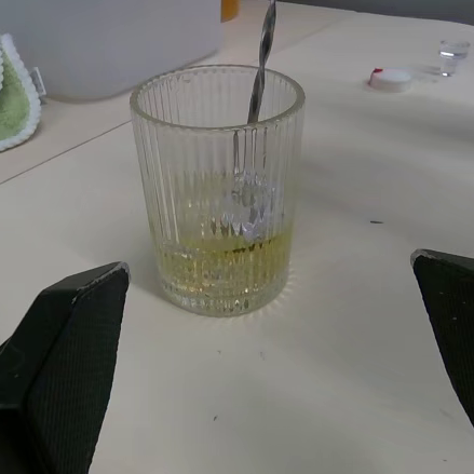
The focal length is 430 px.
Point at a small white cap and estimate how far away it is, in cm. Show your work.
Location: (391, 80)
Endpoints: (371, 77), (410, 82)
Apparent size = √((410 - 371)² + (82 - 77)²) = 39 px
True size ≈ 3.7 cm
Distance = focal length · true size / apparent size = 430 · 3.7 / 39 = 40.8 cm
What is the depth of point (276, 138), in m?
0.165
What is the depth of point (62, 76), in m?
0.376
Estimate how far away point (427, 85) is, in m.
0.424
